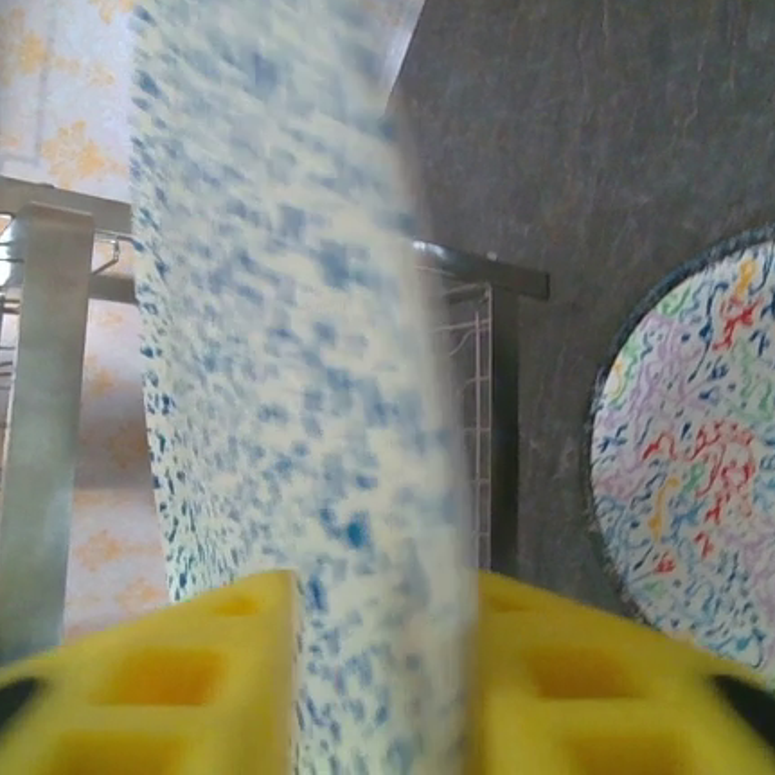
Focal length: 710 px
> Relative to the gripper, is the rack located at (33, 272) on the left? Answer yes or no.
Yes
> Question for the scene: gripper goes 60 centimeters ahead in its facing direction — is the rack located at (33, 272) still beyond it? Answer yes or no.
No
> If the gripper moves 60 centimeters in the direction it points, is it still short of the speckled plate located at (765, 423), or not? Answer yes or no.
No
> Check: the speckled plate located at (765, 423) lies to the left of the end effector? Answer yes or no.
No
